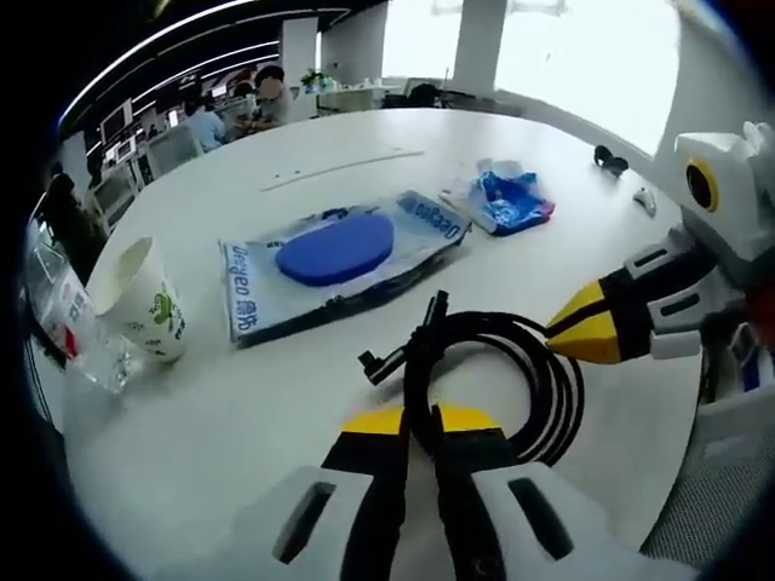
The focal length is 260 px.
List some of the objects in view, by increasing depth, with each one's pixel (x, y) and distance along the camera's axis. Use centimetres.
blue oval case: [351, 247], 20.7 cm
blue snack bag: [505, 200], 28.9 cm

